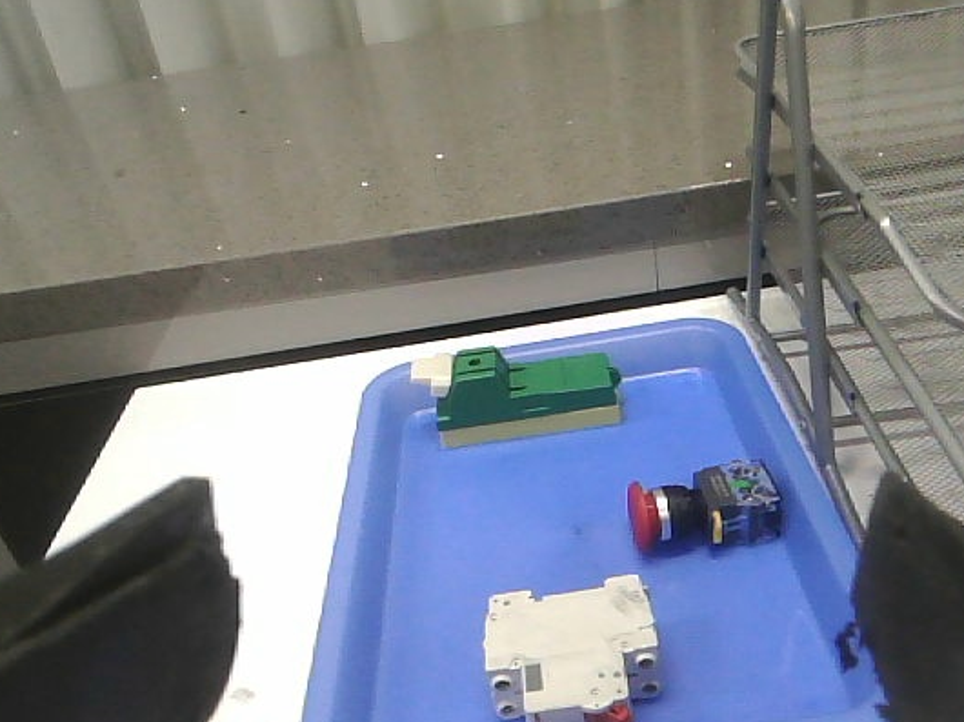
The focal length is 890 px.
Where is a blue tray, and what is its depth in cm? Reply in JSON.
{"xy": [442, 530], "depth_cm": 51.6}
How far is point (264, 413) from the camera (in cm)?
64.8
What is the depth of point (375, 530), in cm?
50.4
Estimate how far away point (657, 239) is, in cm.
67.3
